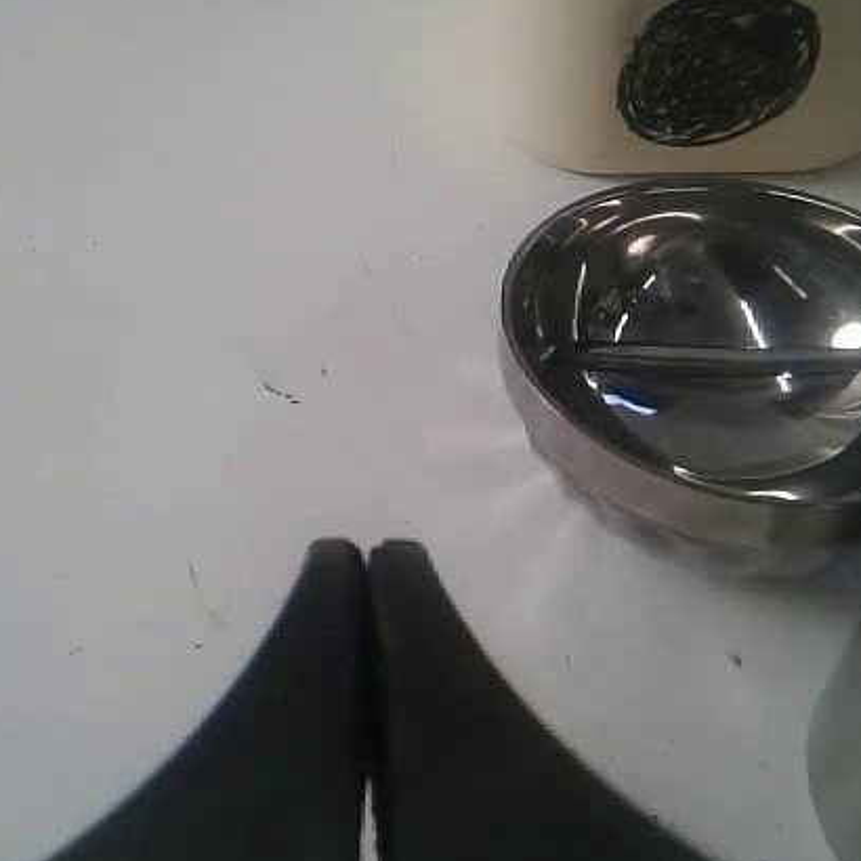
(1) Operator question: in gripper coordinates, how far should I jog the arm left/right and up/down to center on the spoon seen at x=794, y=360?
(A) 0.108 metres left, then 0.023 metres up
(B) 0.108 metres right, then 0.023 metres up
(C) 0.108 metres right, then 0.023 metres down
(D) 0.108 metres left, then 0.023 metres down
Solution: (C)
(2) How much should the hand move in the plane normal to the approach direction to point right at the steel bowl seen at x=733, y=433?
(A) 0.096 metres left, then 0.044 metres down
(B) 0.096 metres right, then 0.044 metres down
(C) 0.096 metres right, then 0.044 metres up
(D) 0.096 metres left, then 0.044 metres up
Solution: (B)
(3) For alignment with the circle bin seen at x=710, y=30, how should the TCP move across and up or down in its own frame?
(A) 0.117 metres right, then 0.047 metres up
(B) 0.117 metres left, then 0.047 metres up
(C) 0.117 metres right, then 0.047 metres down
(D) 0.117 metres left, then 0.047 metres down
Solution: (A)
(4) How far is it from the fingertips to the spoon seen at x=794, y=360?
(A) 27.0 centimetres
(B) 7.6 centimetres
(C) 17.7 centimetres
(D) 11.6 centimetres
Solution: (C)
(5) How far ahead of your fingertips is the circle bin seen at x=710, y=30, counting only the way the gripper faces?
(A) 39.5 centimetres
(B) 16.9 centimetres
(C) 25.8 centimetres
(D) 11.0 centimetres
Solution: (C)
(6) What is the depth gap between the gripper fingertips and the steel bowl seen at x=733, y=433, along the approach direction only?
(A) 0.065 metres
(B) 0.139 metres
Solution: (B)
